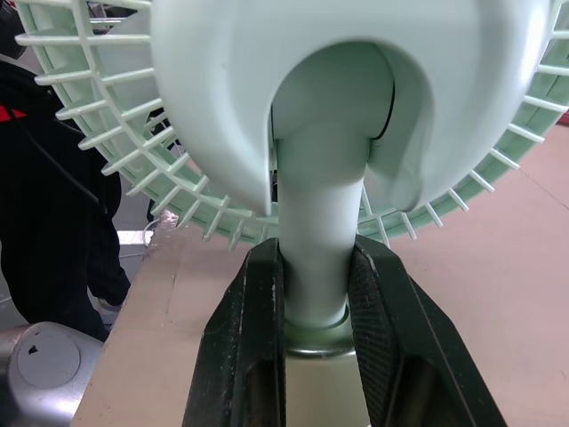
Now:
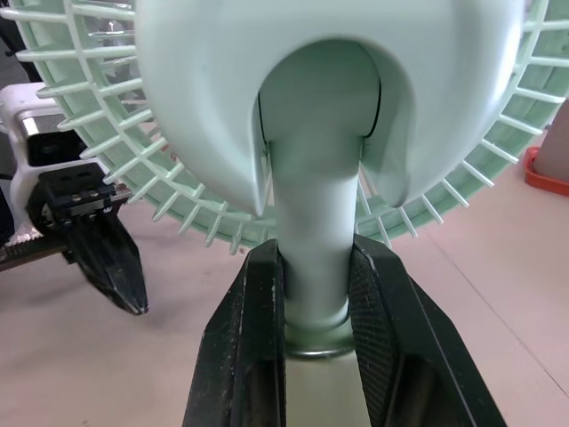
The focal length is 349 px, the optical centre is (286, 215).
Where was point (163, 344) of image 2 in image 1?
hidden
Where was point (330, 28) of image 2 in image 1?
moved
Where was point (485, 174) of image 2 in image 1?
moved
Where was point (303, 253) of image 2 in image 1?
moved
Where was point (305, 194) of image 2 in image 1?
moved
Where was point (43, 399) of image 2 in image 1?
hidden
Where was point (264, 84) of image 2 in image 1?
moved
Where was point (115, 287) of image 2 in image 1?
hidden
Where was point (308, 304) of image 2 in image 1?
moved
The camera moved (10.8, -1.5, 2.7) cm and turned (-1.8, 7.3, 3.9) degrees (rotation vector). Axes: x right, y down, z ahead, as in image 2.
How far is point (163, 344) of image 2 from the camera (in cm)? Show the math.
In image 1: hidden, so can't triangulate
Estimated depth ≈ 19.2 cm
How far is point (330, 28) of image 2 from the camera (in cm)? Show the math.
In image 1: it moved, so can't triangulate
Estimated depth ≈ 4.9 cm
